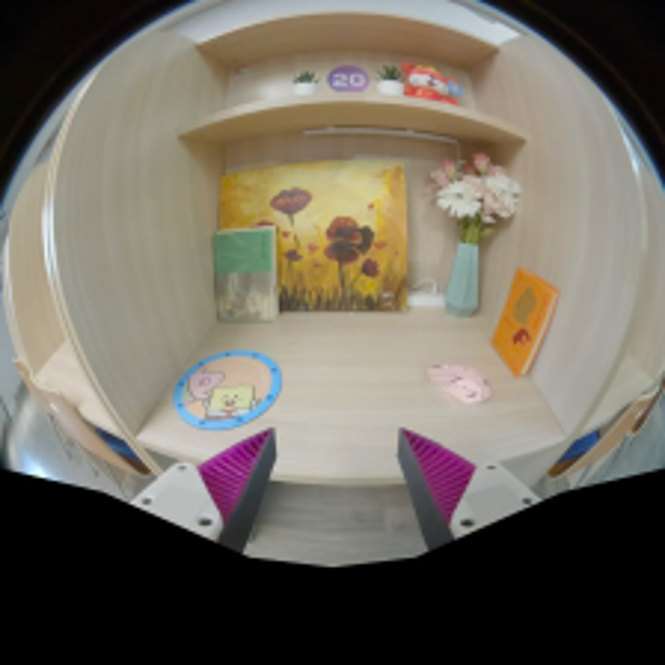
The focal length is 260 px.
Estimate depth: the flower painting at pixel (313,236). Roughly 24.4 inches.
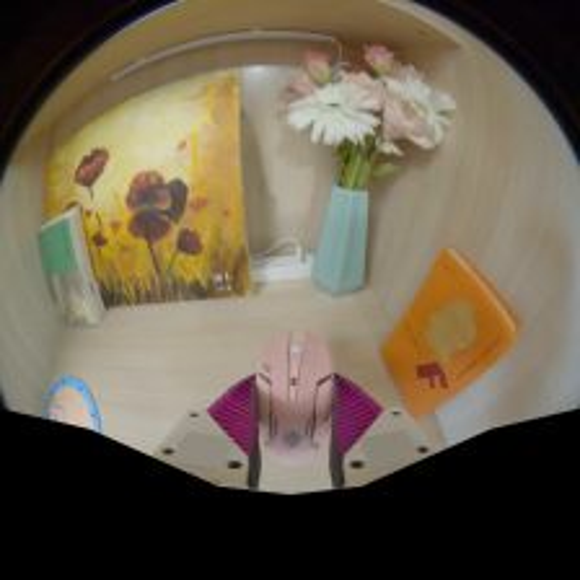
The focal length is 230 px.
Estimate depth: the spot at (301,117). Roughly 7.8 inches.
